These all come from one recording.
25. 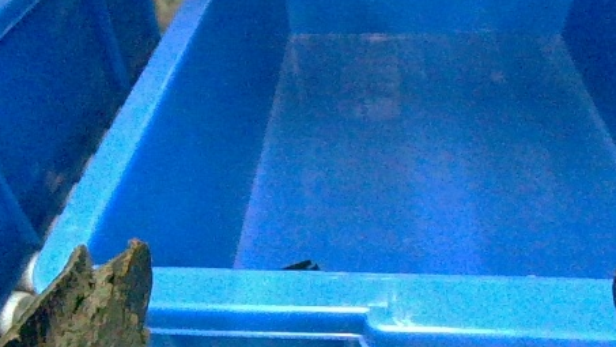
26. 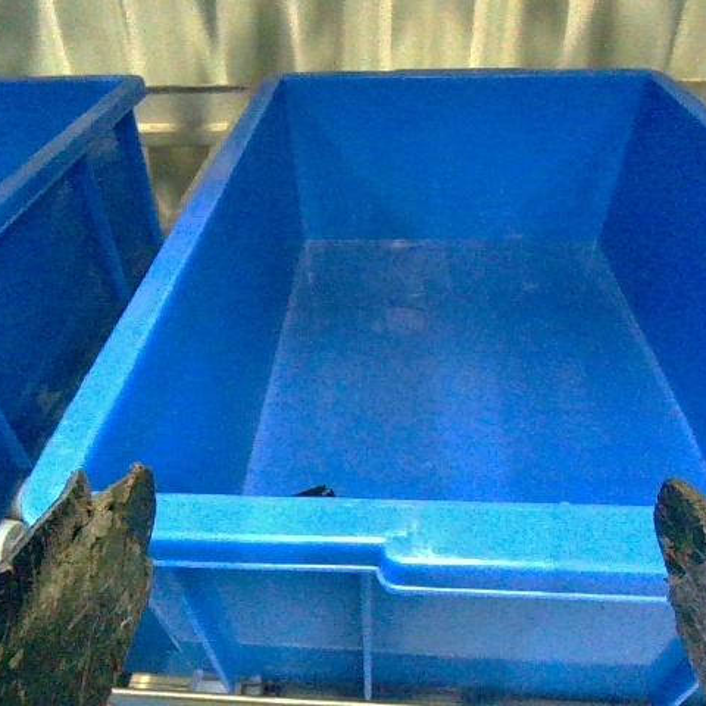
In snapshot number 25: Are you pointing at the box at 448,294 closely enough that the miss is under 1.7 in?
no
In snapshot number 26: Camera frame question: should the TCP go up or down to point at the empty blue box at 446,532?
down
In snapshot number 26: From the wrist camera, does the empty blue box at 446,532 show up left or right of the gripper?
right
